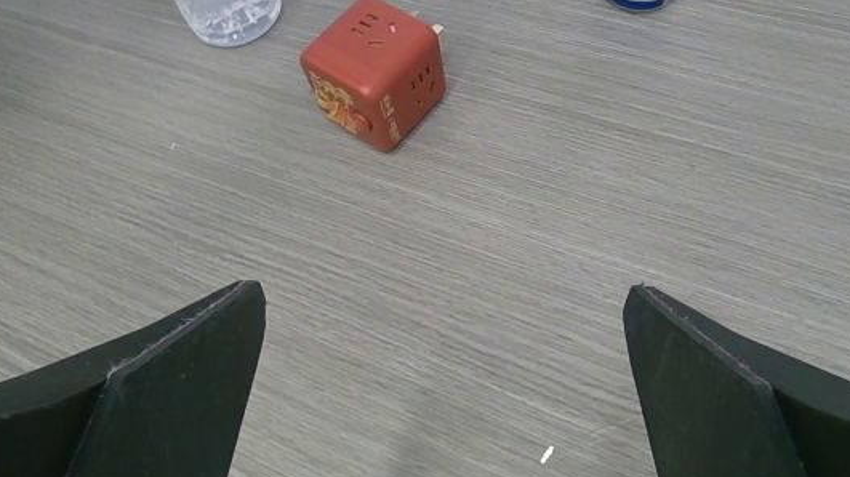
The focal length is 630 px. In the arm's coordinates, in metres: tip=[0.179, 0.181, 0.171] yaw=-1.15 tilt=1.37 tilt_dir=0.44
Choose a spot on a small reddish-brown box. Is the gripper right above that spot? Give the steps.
Small reddish-brown box: pixel (373, 68)
Spot straight below the gripper: (489, 431)
Error right in the image ≈ -0.051 m
Error up in the image ≈ 0.172 m
Image right, in the arm's axes = (cos(yaw), sin(yaw)) = (cos(-1.15), sin(-1.15)) = (0.408, -0.913)
Image up, in the arm's axes = (-sin(yaw), cos(yaw)) = (0.913, 0.408)
Move = error right · image right + error up · image up = -0.051 · (0.408, -0.913) + 0.172 · (0.913, 0.408) = (0.136, 0.117) m
Target = tip + move = (0.179, 0.181) + (0.136, 0.117) = (0.315, 0.298) m
Distance to move = √(0.136² + 0.117²) = 0.179 m
Lined up (within 0.02 m)? 0.179 ≥ 0.02, so no
